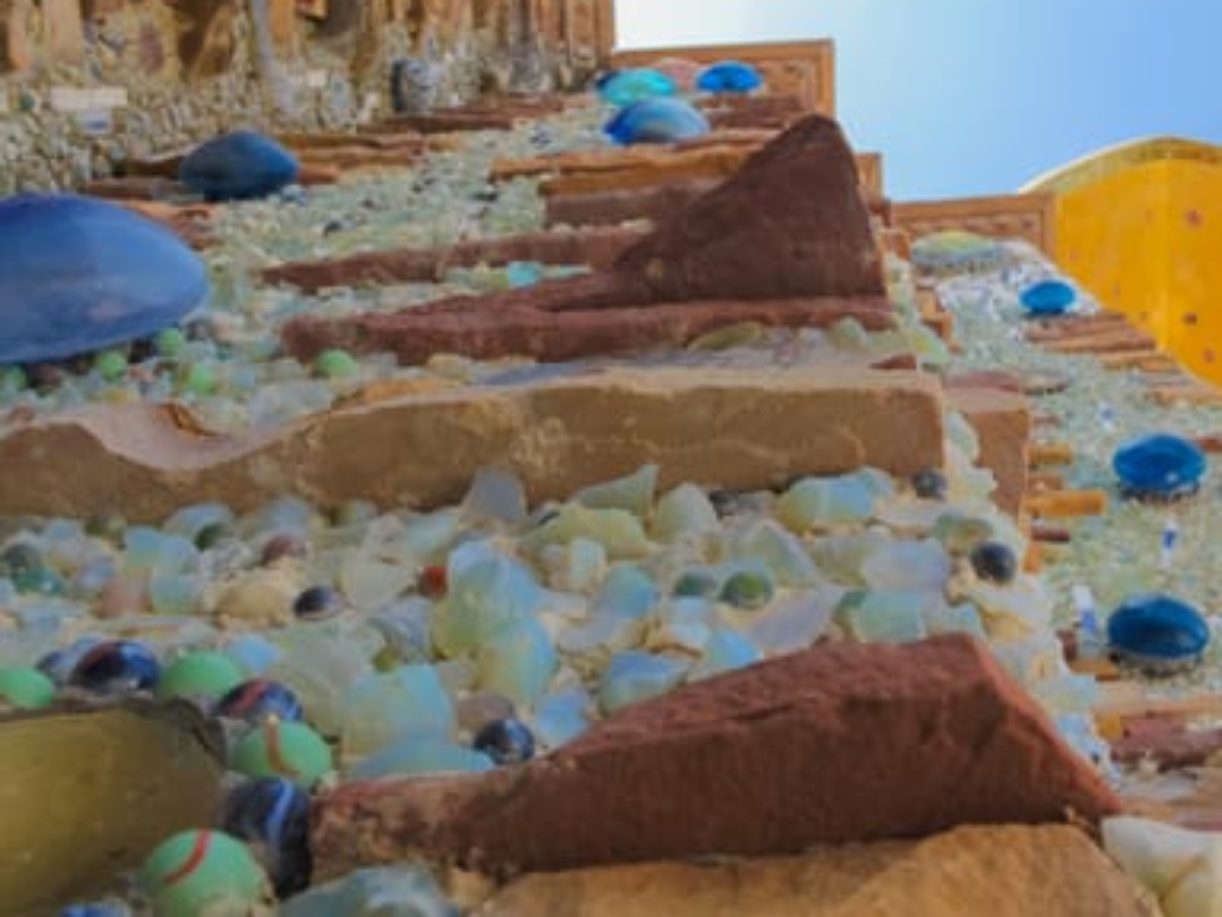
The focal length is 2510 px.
Operator: Quick check: how far is the green glass pebble located at (284, 753) from the surface at (68, 355), in mm?
Robot: The 3D distance between the green glass pebble located at (284, 753) and the surface at (68, 355) comes to 207 mm.
Operator: From this vantage point, how far off is the green glass pebble located at (284, 753), in mm?
Robot: From where the picture was taken, the green glass pebble located at (284, 753) is about 376 mm away.
Operator: Judging from the image, how far is the surface at (354, 466) from the surface at (800, 170), in mm?
Robot: Going straight from the surface at (354, 466) to the surface at (800, 170) covers 144 mm.
Operator: Is the surface at (911, 491) nearer the camera than the surface at (800, 170), or is it the reverse?
Robot: In this photo, of the surface at (911, 491) and the surface at (800, 170), the one closer to the camera is the surface at (911, 491).
Operator: How far is the surface at (354, 466) from where the picture was taken, in mm?
Robot: The range from the camera to the surface at (354, 466) is 462 mm.
Operator: So how far away from us is the surface at (68, 355) in this picture, in mm?
Robot: Looking through the camera, the surface at (68, 355) is about 554 mm away.
